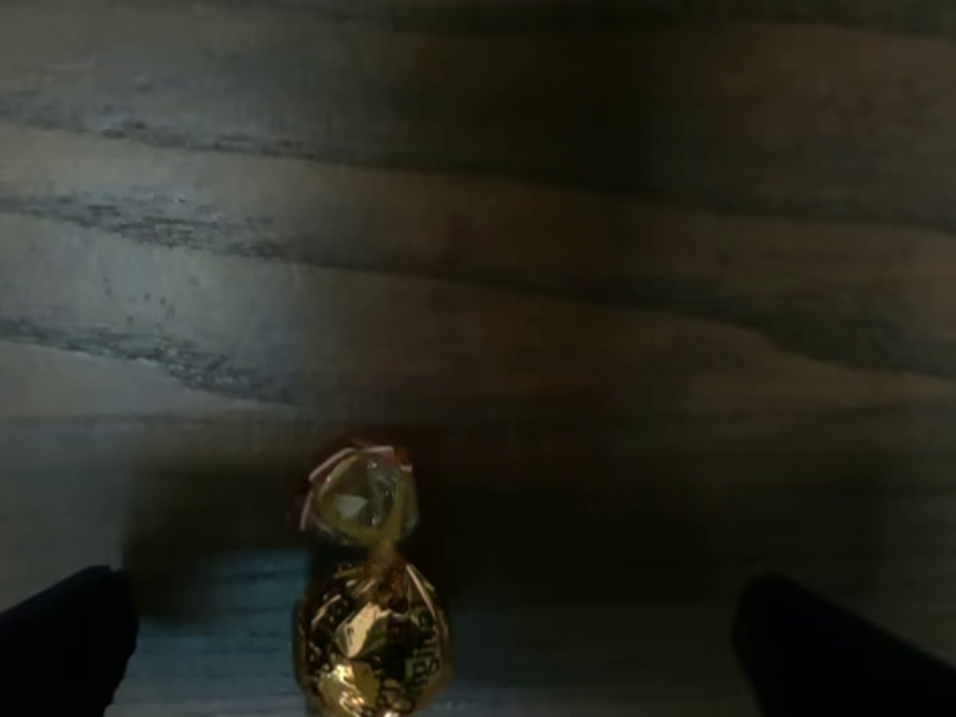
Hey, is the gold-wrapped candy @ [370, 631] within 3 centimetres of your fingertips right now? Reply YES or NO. YES
